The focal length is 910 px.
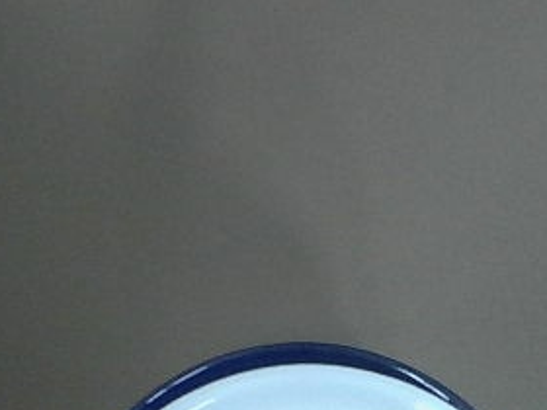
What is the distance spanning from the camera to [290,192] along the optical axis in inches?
11.79

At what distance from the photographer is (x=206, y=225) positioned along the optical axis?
0.298 meters

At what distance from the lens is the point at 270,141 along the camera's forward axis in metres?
0.301

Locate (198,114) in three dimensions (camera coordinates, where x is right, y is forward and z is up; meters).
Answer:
(-0.025, 0.301, 0.030)

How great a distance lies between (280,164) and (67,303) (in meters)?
0.083

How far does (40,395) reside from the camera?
29.2cm

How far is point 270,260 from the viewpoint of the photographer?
29.8cm

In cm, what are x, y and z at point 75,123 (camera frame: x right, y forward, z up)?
(-6.6, 29.9, 2.7)

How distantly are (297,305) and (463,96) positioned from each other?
89mm

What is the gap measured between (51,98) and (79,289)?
0.210 feet

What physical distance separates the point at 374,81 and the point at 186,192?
0.239 ft

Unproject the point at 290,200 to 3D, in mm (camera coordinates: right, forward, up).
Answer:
(5, 299, 2)

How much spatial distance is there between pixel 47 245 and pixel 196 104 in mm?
67

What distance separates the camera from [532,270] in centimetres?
30.0

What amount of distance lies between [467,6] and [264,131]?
0.081 meters

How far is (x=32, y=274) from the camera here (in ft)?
0.967

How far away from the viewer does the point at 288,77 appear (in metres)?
0.302

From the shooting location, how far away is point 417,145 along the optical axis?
0.990ft
